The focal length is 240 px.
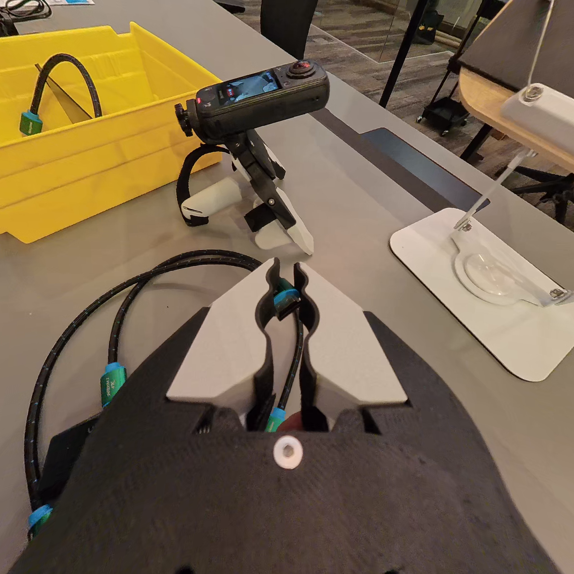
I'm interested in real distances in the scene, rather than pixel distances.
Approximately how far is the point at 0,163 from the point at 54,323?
0.14 metres

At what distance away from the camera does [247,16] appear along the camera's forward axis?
9.419ft

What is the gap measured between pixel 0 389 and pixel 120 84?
17.25 inches

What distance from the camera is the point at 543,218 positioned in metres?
0.40

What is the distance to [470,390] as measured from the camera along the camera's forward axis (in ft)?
0.80

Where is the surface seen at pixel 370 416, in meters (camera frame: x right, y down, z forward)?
(0.021, 0.032, 0.060)

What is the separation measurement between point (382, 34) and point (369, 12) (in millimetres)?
916

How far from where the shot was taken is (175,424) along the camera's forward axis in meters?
0.06

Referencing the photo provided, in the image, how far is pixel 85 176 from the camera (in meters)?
0.26

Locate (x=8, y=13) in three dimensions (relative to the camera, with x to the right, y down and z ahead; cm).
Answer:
(-66.6, -65.6, 57.7)

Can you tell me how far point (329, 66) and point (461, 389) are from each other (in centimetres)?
318.4

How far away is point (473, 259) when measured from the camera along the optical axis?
1.045ft

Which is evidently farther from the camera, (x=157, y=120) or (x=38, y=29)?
(x=38, y=29)

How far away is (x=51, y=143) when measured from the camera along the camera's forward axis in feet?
0.71

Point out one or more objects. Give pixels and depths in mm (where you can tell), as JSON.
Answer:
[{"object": "black braided HDMI cable", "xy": [192, 259]}, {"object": "grey table", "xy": [357, 202], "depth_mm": 370}, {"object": "black switch", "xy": [67, 450], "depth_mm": 167}, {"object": "yellow bin", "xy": [102, 161], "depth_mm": 257}]

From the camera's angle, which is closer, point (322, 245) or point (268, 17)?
point (322, 245)

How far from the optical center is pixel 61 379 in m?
0.21

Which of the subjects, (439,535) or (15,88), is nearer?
(439,535)
